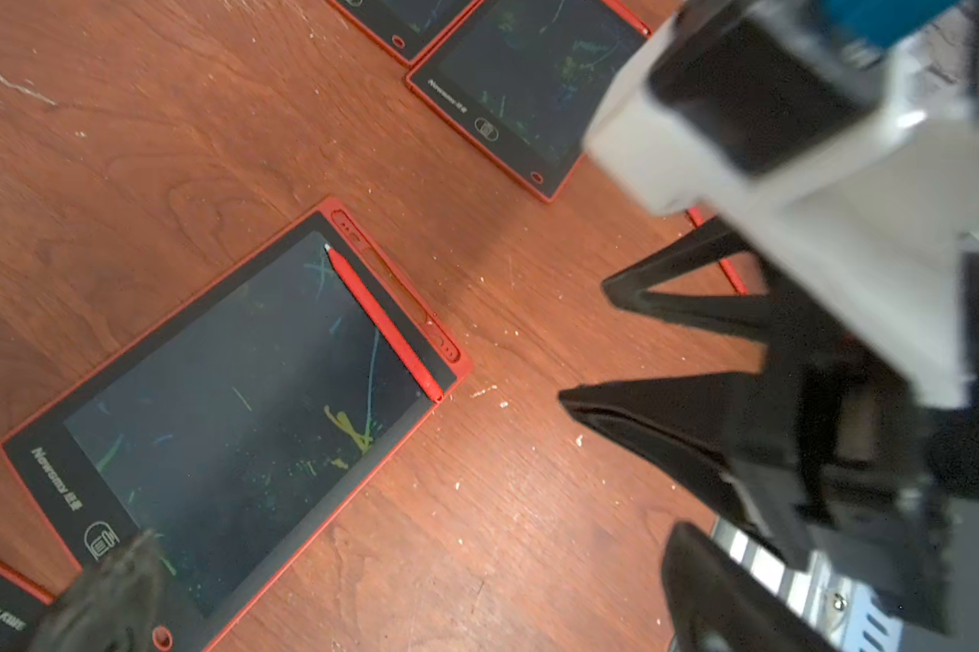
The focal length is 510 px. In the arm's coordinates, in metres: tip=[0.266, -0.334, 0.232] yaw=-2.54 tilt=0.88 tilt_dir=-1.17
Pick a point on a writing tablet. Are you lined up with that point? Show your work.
Writing tablet: pixel (231, 428)
Going straight down, the gripper lands at: (331, 499)
Offset right in the image ≈ -0.058 m
Offset up in the image ≈ 0.035 m
Image right, in the arm's axes = (cos(yaw), sin(yaw)) = (cos(-2.54), sin(-2.54)) = (-0.824, -0.566)
Image up, in the arm's axes = (-sin(yaw), cos(yaw)) = (0.566, -0.824)
Move = offset right × image right + offset up × image up = -0.058 × (-0.824, -0.566) + 0.035 × (0.566, -0.824) = (0.068, 0.004) m
Target = tip + move = (0.266, -0.334) + (0.068, 0.004) = (0.334, -0.330) m
Distance to move = √(0.068² + 0.004²) = 0.068 m
Lined up (within 0.02 m)? 0.068 ≥ 0.02, so no
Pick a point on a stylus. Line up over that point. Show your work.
Stylus: pixel (379, 317)
Going straight down, the gripper lands at: (331, 499)
Offset right in the image ≈ 0.025 m
Offset up in the image ≈ 0.098 m
Image right, in the arm's axes = (cos(yaw), sin(yaw)) = (cos(-2.54), sin(-2.54)) = (-0.824, -0.566)
Image up, in the arm's axes = (-sin(yaw), cos(yaw)) = (0.566, -0.824)
Move = offset right × image right + offset up × image up = 0.025 × (-0.824, -0.566) + 0.098 × (0.566, -0.824) = (0.035, -0.095) m
Target = tip + move = (0.266, -0.334) + (0.035, -0.095) = (0.301, -0.429) m
Distance to move = √(0.035² + (-0.095)²) = 0.101 m
Already lined up (within 0.02 m)? 0.101 ≥ 0.02, so no
